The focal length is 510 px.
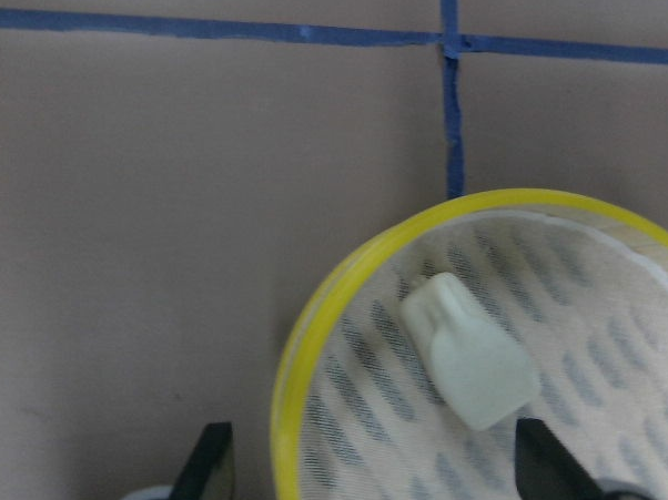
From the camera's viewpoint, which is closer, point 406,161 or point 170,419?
point 170,419

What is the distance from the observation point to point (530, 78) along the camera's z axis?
28.7cm

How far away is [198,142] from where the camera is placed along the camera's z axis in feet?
0.843

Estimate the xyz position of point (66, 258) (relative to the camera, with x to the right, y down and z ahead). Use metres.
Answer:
(-0.127, 0.004, 0.244)

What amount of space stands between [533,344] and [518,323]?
1.2cm

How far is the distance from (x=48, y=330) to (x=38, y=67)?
12.7 cm

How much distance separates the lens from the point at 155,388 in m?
0.245

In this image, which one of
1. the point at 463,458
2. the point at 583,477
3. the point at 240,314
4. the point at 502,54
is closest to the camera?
the point at 583,477

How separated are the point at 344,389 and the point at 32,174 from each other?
0.584 ft

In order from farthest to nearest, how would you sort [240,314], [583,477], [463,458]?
[240,314]
[463,458]
[583,477]

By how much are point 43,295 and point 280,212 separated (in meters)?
0.118

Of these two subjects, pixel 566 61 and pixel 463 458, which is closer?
pixel 463 458

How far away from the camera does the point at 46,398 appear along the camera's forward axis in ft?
0.778

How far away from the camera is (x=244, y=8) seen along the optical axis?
0.873ft

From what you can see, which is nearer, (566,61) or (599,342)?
(599,342)

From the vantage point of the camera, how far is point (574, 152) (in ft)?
0.942

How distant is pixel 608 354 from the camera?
247 millimetres

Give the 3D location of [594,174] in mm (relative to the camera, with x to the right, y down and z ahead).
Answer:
(145, -42, 288)

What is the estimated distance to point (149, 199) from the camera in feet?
0.825

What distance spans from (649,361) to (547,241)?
3.05 inches

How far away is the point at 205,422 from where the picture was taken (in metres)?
0.247

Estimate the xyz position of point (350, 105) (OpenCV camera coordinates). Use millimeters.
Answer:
(8, -75, 270)

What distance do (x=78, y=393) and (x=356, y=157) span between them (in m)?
0.177
